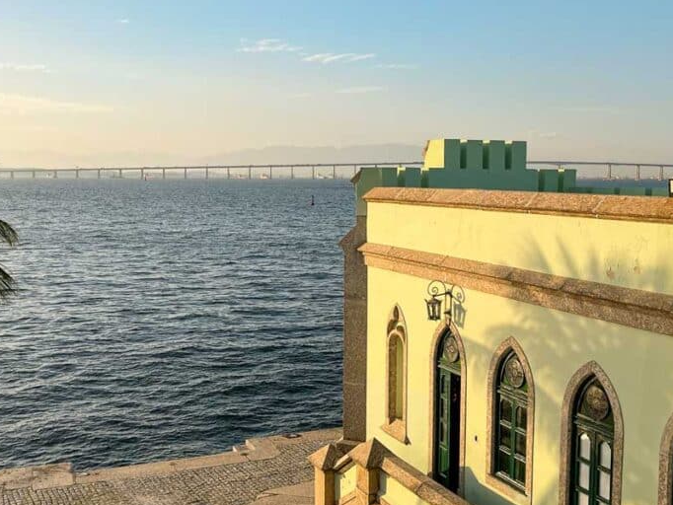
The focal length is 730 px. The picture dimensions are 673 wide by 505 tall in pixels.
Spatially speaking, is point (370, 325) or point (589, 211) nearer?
point (589, 211)

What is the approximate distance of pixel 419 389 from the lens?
12795 mm

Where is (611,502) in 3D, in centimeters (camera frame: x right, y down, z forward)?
(327, 298, 878)

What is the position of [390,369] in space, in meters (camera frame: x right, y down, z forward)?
(1.01, 2.19, 13.74)

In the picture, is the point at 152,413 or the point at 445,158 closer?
the point at 445,158

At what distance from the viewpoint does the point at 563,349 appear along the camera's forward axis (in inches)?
367

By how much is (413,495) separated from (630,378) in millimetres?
4947

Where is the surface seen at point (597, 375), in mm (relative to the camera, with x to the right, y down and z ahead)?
(3117, 1467, 8787)

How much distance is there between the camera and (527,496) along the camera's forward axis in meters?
10.2

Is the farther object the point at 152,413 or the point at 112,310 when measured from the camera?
the point at 112,310

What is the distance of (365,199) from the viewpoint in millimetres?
14364

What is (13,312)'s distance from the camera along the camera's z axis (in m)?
55.0

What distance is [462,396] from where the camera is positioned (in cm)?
1154

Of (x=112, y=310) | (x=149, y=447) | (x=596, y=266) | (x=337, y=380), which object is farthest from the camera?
(x=112, y=310)

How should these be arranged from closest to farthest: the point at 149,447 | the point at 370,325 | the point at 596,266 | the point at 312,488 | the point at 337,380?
the point at 596,266 < the point at 370,325 < the point at 312,488 < the point at 149,447 < the point at 337,380

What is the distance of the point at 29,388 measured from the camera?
3621 cm

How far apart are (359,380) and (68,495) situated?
26.8ft

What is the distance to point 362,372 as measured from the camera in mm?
15615

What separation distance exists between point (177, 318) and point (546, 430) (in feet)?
149

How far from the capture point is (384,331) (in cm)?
1377

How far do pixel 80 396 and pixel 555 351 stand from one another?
30003mm

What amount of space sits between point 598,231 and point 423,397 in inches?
199

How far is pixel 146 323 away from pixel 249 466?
3280 centimetres
